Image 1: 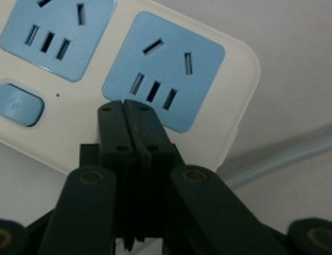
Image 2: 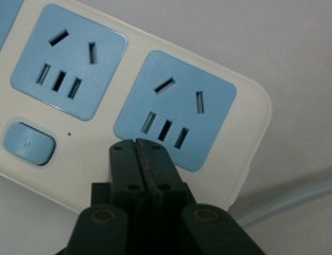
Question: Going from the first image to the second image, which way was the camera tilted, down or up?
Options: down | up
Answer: up

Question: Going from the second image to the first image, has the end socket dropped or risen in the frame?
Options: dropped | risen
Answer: risen

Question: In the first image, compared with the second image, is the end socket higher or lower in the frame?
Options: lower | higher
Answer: higher

